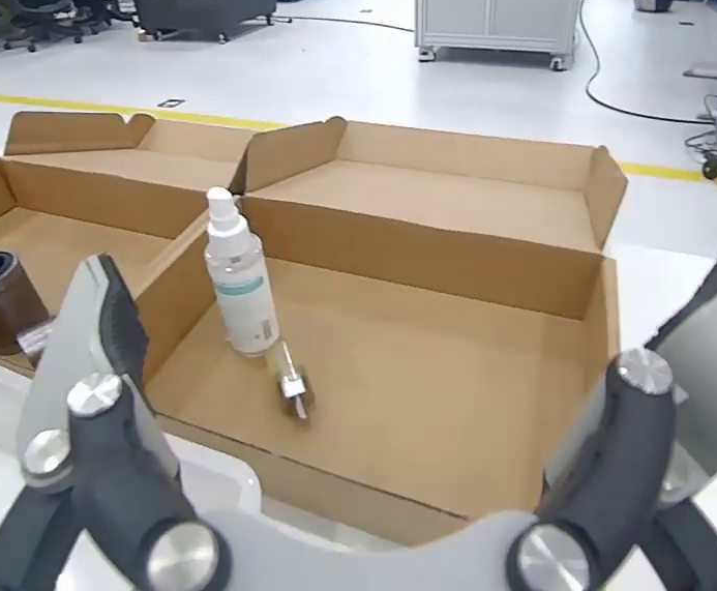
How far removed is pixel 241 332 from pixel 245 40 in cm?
352.0

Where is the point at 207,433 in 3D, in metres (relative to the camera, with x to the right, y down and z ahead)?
(-0.086, 0.076, 0.294)

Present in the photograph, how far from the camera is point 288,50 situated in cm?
305.1

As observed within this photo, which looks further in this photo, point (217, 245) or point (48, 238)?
point (48, 238)

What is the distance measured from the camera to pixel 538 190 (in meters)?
0.523

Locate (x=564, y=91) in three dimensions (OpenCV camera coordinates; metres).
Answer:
(0.976, -0.973, 2.224)

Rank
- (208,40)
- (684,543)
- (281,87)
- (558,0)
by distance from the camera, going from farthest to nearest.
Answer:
(208,40), (281,87), (558,0), (684,543)

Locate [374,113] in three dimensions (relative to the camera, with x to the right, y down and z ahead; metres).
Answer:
(0.046, -0.823, 2.179)

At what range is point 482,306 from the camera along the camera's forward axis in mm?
418

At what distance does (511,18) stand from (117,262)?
2446 mm

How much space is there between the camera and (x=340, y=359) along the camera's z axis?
39.2cm

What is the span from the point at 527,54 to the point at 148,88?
85.08 inches

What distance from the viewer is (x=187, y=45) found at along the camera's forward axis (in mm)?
3339

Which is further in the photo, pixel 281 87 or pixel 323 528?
pixel 281 87

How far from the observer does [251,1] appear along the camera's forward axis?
324.2cm

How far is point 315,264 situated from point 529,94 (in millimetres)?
2169

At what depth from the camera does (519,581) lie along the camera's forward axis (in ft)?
0.194

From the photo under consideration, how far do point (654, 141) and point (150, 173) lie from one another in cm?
192.2

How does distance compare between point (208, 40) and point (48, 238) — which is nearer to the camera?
point (48, 238)

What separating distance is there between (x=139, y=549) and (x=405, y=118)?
2216mm

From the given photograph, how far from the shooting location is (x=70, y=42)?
3646 millimetres

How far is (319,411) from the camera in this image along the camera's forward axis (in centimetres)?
36.0

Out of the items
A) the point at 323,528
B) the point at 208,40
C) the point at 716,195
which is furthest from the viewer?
the point at 208,40
